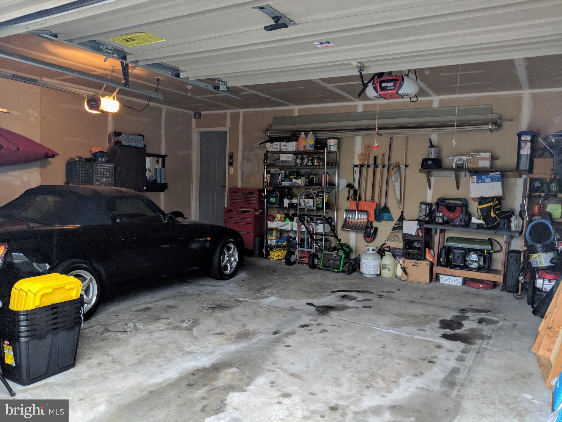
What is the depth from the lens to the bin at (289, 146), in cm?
775.5
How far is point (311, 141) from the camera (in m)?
7.423
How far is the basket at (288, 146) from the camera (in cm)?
775.5
